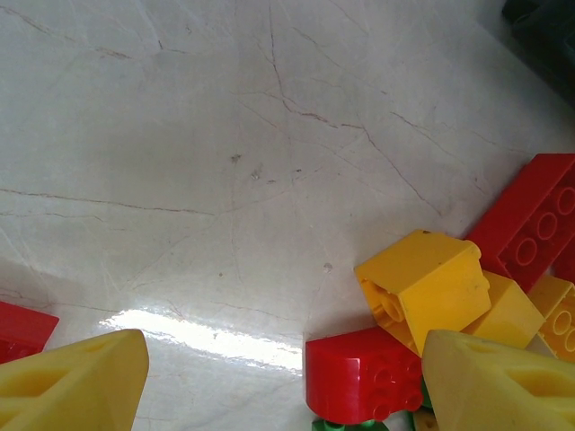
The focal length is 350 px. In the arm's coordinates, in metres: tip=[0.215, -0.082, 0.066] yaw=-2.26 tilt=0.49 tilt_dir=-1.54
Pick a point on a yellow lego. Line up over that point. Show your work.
Yellow lego: at (424, 285)
Going straight down, the gripper lands at: (237, 289)
Error right in the picture: about 0.063 m
Error up in the picture: about 0.004 m
Picture right, in the arm's axes = (cos(yaw), sin(yaw)) = (cos(-2.26), sin(-2.26)) = (-0.636, -0.772)
Picture up, in the arm's axes = (-sin(yaw), cos(yaw)) = (0.772, -0.636)
Move = error right * picture right + error up * picture up = 0.063 * (-0.636, -0.772) + 0.004 * (0.772, -0.636) = (-0.037, -0.051) m
Goal = tip + move = (0.215, -0.082) + (-0.037, -0.051) = (0.178, -0.133) m
Distance to move = sqrt((-0.037)^2 + (-0.051)^2) = 0.063 m
Lined up before the move (within 0.02 m)? 0.063 >= 0.02, so no
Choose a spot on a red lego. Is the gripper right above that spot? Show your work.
Red lego: at (527, 228)
Going straight down, the gripper lands at: (237, 289)
Error right in the picture: about 0.131 m
Error up in the picture: about 0.019 m
Picture right, in the arm's axes = (cos(yaw), sin(yaw)) = (cos(-2.26), sin(-2.26)) = (-0.636, -0.772)
Picture up, in the arm's axes = (-sin(yaw), cos(yaw)) = (0.772, -0.636)
Move = error right * picture right + error up * picture up = 0.131 * (-0.636, -0.772) + 0.019 * (0.772, -0.636) = (-0.069, -0.113) m
Goal = tip + move = (0.215, -0.082) + (-0.069, -0.113) = (0.146, -0.195) m
Distance to move = sqrt((-0.069)^2 + (-0.113)^2) = 0.132 m
Lined up (within 0.02 m)? 0.132 >= 0.02, so no
